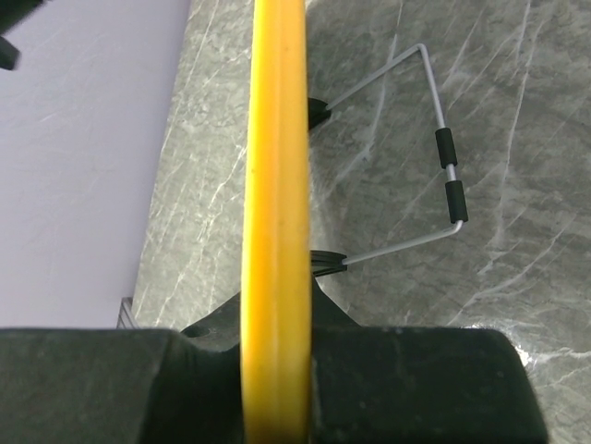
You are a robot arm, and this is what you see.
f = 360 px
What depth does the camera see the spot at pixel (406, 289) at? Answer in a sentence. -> The camera sees the spot at pixel (406, 289) at a depth of 27.4 centimetres.
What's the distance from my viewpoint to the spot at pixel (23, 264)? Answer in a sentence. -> In camera coordinates, the spot at pixel (23, 264) has a depth of 63.2 centimetres.
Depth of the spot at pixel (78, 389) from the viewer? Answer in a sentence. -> The distance from the camera to the spot at pixel (78, 389) is 3.0 centimetres.
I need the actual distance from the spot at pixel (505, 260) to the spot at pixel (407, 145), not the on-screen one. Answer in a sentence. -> The spot at pixel (407, 145) lies at a distance from the spot at pixel (505, 260) of about 11.0 centimetres.
